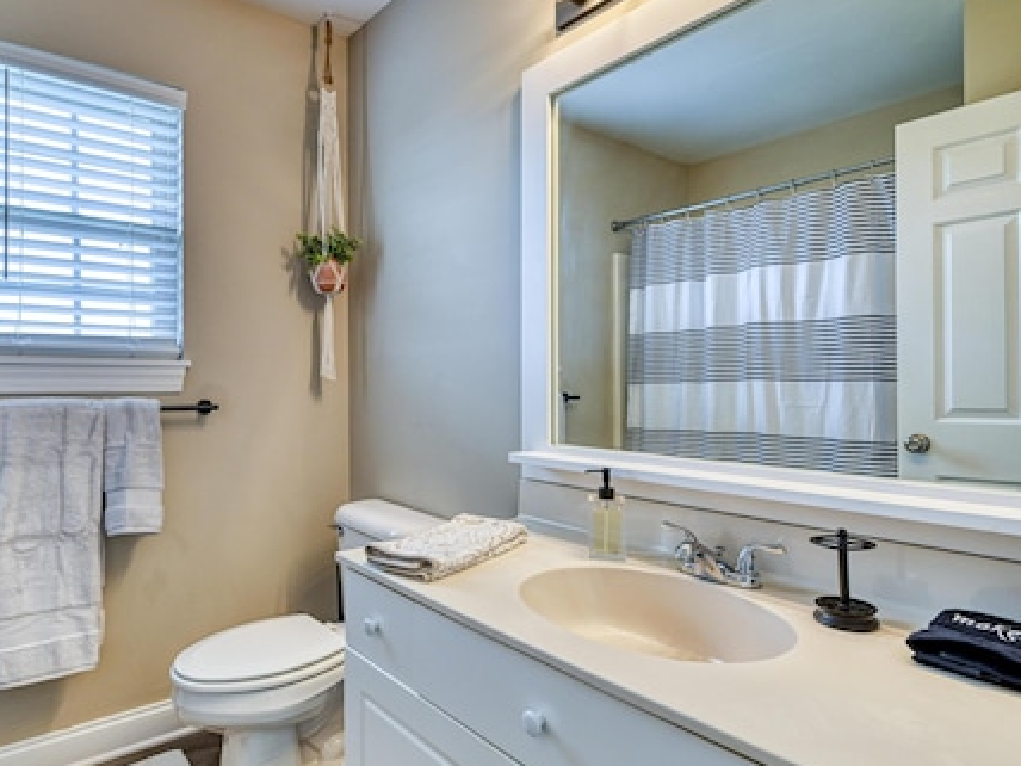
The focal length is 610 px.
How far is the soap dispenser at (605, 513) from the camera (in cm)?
128.5
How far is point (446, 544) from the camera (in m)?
1.291
